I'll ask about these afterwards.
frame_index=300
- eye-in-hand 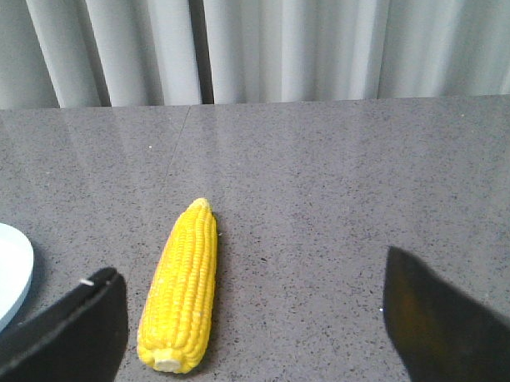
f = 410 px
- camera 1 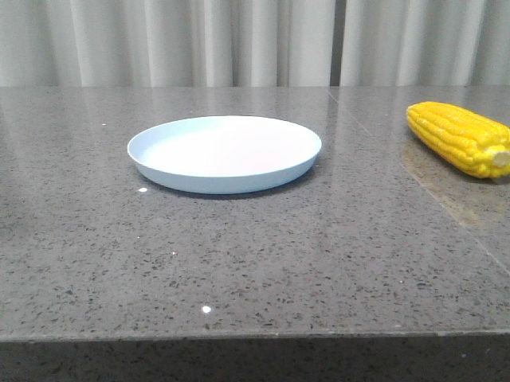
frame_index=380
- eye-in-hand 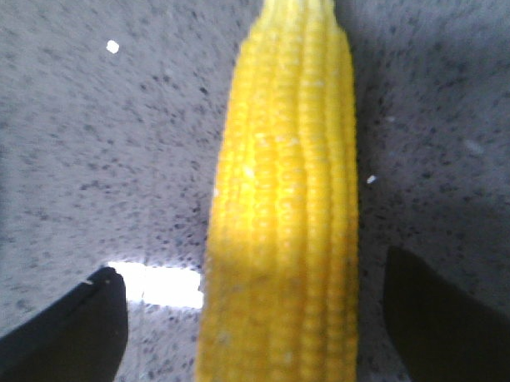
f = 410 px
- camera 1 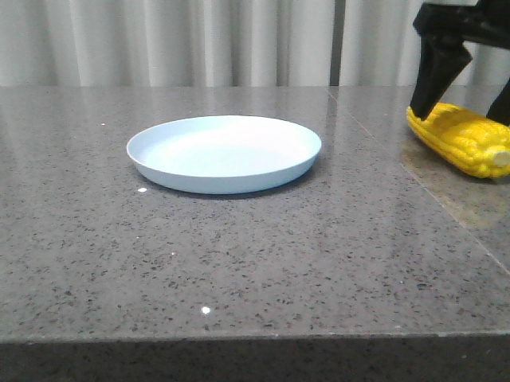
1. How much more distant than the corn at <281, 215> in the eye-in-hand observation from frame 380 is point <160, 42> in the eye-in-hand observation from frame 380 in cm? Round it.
With the corn at <281, 215> in the eye-in-hand observation from frame 380 set to zero depth, point <160, 42> in the eye-in-hand observation from frame 380 sits at 6 centimetres.
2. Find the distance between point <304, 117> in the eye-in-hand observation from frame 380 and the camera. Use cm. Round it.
Point <304, 117> in the eye-in-hand observation from frame 380 lies at roughly 12 centimetres from the camera.
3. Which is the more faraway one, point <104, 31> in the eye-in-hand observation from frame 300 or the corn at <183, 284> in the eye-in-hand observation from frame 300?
Given point <104, 31> in the eye-in-hand observation from frame 300 and the corn at <183, 284> in the eye-in-hand observation from frame 300, the farther one from the lens is point <104, 31> in the eye-in-hand observation from frame 300.
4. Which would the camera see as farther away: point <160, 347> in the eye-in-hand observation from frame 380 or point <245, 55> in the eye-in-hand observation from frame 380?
Comparing point <245, 55> in the eye-in-hand observation from frame 380 and point <160, 347> in the eye-in-hand observation from frame 380, the more distant object is point <160, 347> in the eye-in-hand observation from frame 380.
